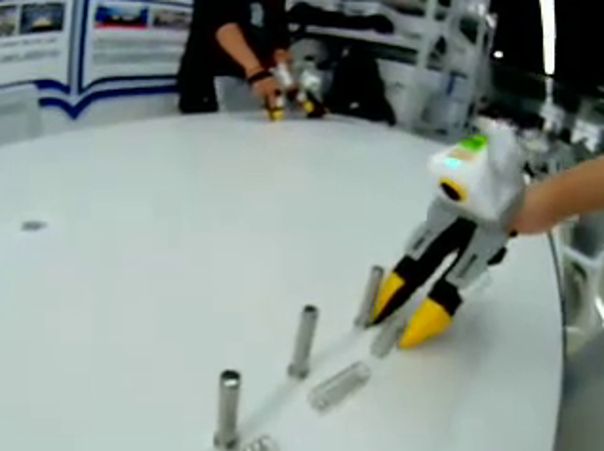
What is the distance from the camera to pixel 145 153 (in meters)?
0.807

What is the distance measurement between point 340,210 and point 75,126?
2.065m

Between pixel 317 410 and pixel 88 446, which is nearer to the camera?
pixel 88 446

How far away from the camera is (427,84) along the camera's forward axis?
113.54 inches

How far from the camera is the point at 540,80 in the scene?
165.64 inches

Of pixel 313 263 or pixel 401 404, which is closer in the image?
pixel 401 404

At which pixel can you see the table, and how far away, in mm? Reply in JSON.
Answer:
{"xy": [218, 177], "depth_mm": 701}

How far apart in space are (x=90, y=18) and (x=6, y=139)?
58.03 inches

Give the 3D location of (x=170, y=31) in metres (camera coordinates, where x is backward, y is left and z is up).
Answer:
(-2.351, 0.832, 1.312)

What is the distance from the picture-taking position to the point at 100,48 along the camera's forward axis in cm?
199.5

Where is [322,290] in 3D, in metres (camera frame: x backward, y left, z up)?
(-0.406, -0.021, -0.065)

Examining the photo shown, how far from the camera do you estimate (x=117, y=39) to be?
2062 millimetres

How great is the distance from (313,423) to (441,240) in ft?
0.672

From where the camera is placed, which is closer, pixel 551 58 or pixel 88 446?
pixel 88 446

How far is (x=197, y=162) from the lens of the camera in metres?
0.773

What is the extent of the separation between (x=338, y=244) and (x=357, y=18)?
2.238 meters

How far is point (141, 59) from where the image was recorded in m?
2.270

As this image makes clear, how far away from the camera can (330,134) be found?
1.321m
